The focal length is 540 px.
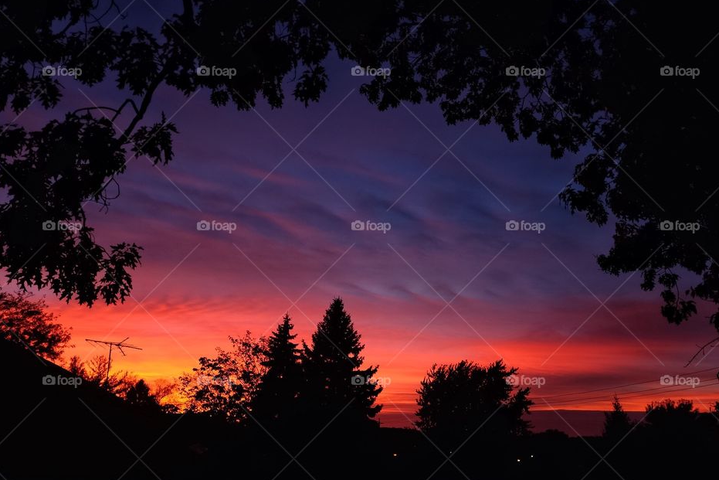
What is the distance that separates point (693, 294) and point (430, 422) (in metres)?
65.4

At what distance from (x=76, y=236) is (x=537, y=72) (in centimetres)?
829

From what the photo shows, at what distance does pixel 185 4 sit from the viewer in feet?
25.4

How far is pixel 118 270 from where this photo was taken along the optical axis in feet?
23.3

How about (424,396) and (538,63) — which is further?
(424,396)

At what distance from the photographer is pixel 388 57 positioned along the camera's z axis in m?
10.2

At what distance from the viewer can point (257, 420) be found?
8.21 meters

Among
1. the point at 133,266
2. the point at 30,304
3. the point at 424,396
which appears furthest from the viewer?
the point at 424,396

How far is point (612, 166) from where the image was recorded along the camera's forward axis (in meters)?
11.2

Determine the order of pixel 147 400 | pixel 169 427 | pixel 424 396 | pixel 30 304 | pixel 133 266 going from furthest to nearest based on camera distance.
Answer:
pixel 424 396
pixel 147 400
pixel 30 304
pixel 169 427
pixel 133 266

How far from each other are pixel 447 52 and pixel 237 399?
151 ft

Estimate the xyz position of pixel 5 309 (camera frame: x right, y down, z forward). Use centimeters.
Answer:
(-2617, 514, 3962)

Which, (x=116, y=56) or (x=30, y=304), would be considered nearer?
(x=116, y=56)

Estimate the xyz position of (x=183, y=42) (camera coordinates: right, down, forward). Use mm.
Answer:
(-2514, -2820, 7694)

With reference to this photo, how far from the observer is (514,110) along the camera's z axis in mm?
11223

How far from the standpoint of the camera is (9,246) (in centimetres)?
627

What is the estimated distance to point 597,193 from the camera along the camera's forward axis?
37.8ft

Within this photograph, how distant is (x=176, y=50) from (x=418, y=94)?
15.1ft

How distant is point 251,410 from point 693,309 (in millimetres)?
41781

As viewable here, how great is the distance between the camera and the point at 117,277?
7.11 metres

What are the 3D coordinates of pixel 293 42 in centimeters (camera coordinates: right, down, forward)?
(-107, -320, 878)

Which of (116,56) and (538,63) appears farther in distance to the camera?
(538,63)

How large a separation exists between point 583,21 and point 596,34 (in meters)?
0.38
